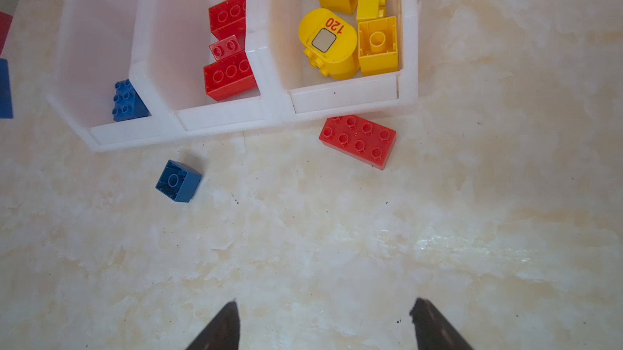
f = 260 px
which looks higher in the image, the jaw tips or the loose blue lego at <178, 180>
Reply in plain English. The loose blue lego at <178, 180> is higher in the image.
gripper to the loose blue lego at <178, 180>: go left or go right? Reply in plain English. I'm going with left.
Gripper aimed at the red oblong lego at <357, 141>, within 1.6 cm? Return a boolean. False
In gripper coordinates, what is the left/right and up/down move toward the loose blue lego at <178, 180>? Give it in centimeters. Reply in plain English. Move the gripper 15.5 cm left and 4.2 cm down.
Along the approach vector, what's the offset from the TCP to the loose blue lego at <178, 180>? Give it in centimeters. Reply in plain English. Close to 17.7 cm.
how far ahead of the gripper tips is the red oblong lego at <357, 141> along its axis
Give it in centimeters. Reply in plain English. 15.3 cm in the pointing direction.
